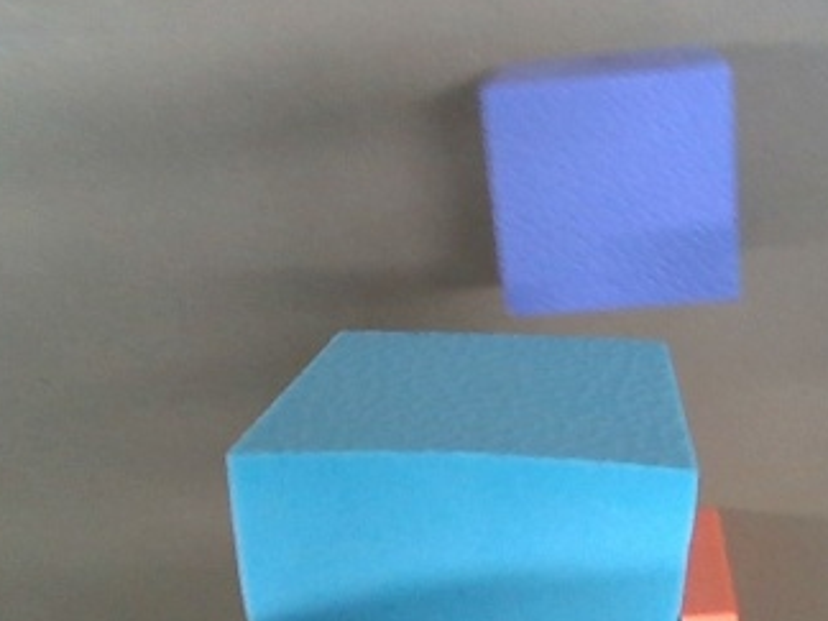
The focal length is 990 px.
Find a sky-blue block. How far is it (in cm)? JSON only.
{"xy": [463, 509], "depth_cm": 12.1}
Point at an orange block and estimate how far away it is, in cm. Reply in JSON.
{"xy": [706, 601], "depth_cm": 29.6}
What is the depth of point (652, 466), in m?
0.120
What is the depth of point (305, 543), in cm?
12.4
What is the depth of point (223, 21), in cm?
29.4
